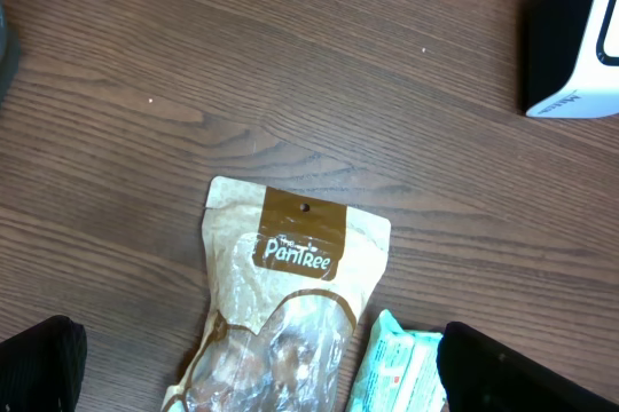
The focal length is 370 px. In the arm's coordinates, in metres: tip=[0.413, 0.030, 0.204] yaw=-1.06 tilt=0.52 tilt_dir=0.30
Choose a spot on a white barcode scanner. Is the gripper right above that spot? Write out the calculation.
White barcode scanner: at (573, 80)
Spot straight below the gripper: (227, 264)
Gap right in the picture ≈ 0.256 m
Gap up in the picture ≈ 0.141 m
Picture right, in the arm's axes = (cos(yaw), sin(yaw)) = (cos(-1.06), sin(-1.06)) = (0.489, -0.872)
Picture up, in the arm's axes = (-sin(yaw), cos(yaw)) = (0.872, 0.489)
Move = gap right × picture right + gap up × picture up = 0.256 × (0.489, -0.872) + 0.141 × (0.872, 0.489) = (0.248, -0.154) m
Goal = tip + move = (0.413, 0.030) + (0.248, -0.154) = (0.661, -0.124) m
Length of the move = √(0.248² + (-0.154)²) = 0.292 m
Lined up (within 0.02 m)? 0.292 ≥ 0.02, so no
